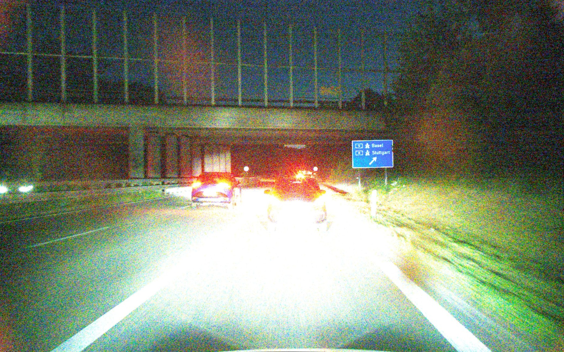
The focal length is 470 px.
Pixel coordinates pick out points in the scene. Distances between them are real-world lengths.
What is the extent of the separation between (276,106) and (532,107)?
75.6ft

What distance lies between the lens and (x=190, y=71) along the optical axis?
34.4 m

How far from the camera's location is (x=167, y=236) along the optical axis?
1148 centimetres

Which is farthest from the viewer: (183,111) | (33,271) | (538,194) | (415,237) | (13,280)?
(183,111)

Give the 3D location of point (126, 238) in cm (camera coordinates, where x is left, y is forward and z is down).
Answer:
(380, 1125, 147)

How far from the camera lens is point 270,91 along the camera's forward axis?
118 feet

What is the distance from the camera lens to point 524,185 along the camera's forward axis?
15.5 meters

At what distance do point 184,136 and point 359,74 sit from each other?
18.5m

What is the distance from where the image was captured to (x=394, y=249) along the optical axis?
9.50 metres

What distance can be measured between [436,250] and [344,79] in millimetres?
30222

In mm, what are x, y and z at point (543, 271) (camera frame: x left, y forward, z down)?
(-4102, 7582, 1504)

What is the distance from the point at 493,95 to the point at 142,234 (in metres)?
13.8

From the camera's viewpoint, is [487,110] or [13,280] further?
[487,110]

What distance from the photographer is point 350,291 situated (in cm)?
634

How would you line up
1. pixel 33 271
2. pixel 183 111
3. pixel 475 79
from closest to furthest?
1. pixel 33 271
2. pixel 475 79
3. pixel 183 111

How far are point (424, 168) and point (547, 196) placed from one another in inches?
560

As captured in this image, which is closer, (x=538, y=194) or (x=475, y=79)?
(x=538, y=194)

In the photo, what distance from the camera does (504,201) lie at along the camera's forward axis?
1603 cm

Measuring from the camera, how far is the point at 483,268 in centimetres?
729

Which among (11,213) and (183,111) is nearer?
(11,213)

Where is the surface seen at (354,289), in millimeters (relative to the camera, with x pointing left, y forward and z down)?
(-912, 6386, 1491)

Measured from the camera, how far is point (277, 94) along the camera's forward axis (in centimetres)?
3607

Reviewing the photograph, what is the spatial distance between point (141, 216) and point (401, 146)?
1632 cm
